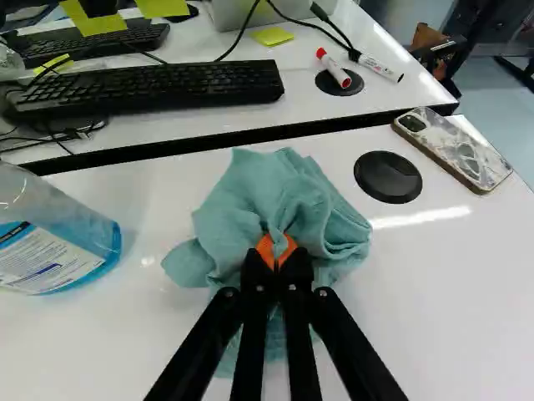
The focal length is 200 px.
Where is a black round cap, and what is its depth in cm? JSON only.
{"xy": [388, 177], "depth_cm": 26.9}
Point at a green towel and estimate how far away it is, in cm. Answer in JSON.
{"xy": [243, 196], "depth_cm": 16.0}
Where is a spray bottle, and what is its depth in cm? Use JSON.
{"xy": [50, 238], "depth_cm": 14.7}
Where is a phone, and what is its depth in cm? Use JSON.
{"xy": [455, 149], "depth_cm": 28.2}
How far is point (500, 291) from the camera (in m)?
0.199
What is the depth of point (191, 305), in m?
0.197
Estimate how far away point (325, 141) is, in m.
0.305
